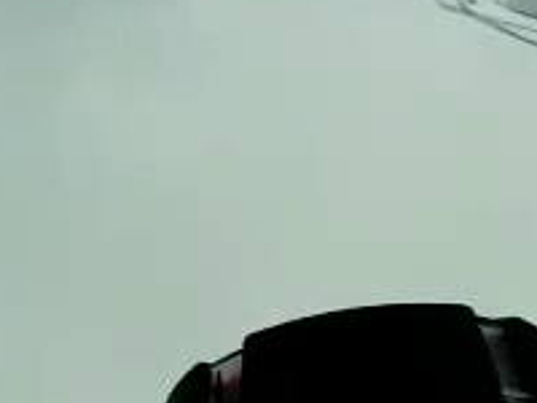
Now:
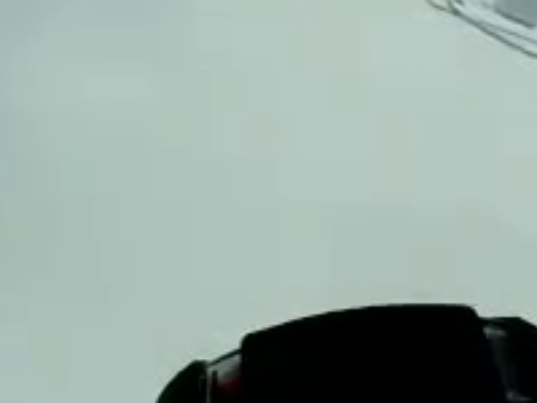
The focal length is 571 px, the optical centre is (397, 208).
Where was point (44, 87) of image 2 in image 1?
[58, 111]
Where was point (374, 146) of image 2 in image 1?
[386, 148]
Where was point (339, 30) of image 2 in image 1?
[349, 37]
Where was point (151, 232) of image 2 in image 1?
[165, 243]
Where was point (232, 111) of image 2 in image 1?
[243, 123]
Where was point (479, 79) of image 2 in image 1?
[492, 76]
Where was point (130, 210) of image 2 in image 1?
[144, 224]
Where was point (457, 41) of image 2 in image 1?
[469, 40]
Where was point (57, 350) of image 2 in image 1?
[75, 360]
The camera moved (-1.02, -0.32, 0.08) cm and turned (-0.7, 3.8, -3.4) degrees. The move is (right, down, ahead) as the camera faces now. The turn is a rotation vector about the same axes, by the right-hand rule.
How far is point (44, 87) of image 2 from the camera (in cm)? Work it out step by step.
In image 1: (58, 111)
Lens distortion: too large to triangulate
Estimated depth ≈ 20.8 cm
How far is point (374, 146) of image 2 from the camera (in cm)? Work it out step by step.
In image 1: (386, 148)
Lens distortion: small
Corrected for the turn = (386, 148) rotated by (0.7, -3.8, 3.4) degrees = (352, 139)
Parallax in x = 352 - 374 = -22 px
Pixels from centre = 352 - 397 = -45 px
Depth = (focal length × move right - pixels from centre × move ahead) / parallax = (571 × (-1.02) - (-45) × 0.08) / (-22) = (-582.42 - (-3.6)) / (-22) = -578.82 / (-22) = 26.3 cm
